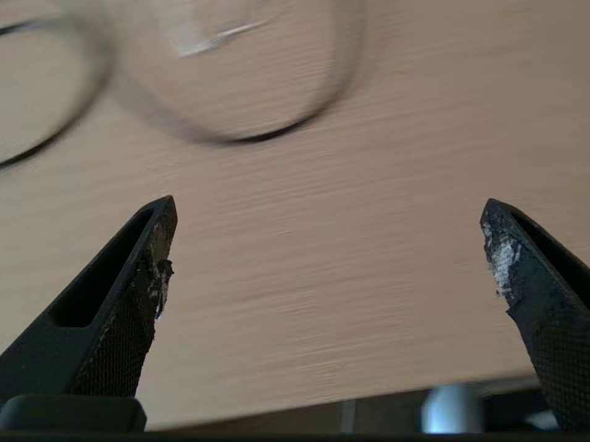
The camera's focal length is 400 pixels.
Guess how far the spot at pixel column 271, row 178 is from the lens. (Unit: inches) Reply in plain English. Estimated at 12.4 inches.
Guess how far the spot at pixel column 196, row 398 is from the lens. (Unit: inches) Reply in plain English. Estimated at 10.5 inches.
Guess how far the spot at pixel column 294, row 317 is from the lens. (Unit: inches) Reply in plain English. Estimated at 10.7 inches.
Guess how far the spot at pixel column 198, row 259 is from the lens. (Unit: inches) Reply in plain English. Estimated at 11.9 inches.
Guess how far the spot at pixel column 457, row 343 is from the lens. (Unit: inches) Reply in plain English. Estimated at 9.8 inches.
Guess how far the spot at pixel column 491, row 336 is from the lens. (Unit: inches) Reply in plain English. Estimated at 9.7 inches.
